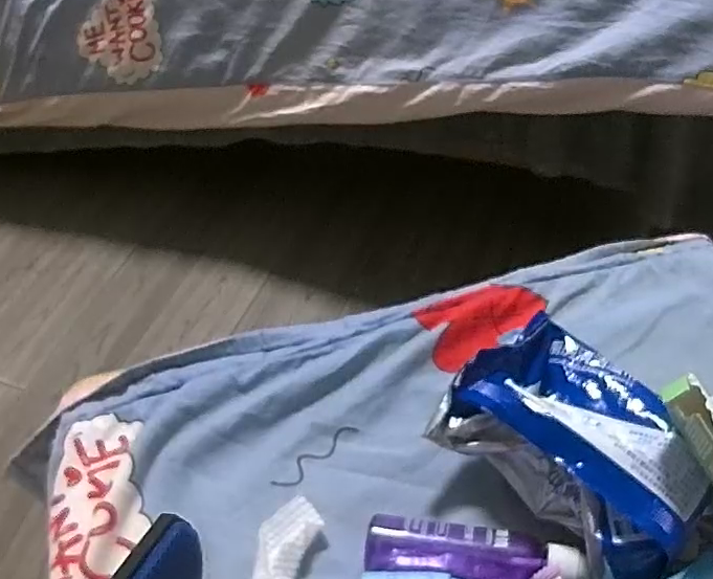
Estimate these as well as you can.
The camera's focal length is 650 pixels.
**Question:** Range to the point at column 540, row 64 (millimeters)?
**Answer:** Around 563mm.

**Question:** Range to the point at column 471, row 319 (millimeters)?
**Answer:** Around 418mm.

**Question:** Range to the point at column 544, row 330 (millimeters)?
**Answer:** Around 334mm.

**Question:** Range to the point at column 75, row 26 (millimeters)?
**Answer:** Around 816mm.

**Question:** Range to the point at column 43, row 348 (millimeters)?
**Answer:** Around 801mm.

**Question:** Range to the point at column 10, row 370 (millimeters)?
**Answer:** Around 778mm.

